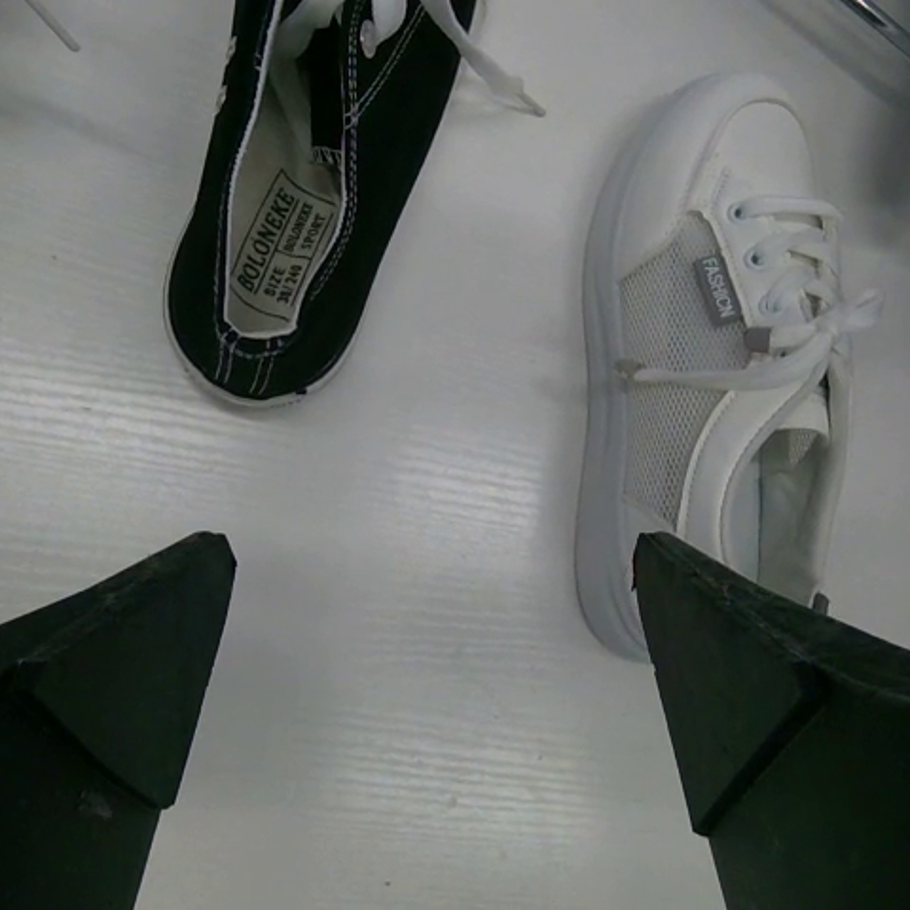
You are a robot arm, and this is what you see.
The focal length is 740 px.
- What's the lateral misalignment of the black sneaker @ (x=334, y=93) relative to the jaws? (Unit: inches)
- 1.2 inches left
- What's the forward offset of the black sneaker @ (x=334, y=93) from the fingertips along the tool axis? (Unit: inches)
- 5.6 inches
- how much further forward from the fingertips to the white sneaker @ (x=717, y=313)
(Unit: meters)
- 0.122 meters
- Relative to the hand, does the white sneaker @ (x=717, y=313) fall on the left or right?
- Right
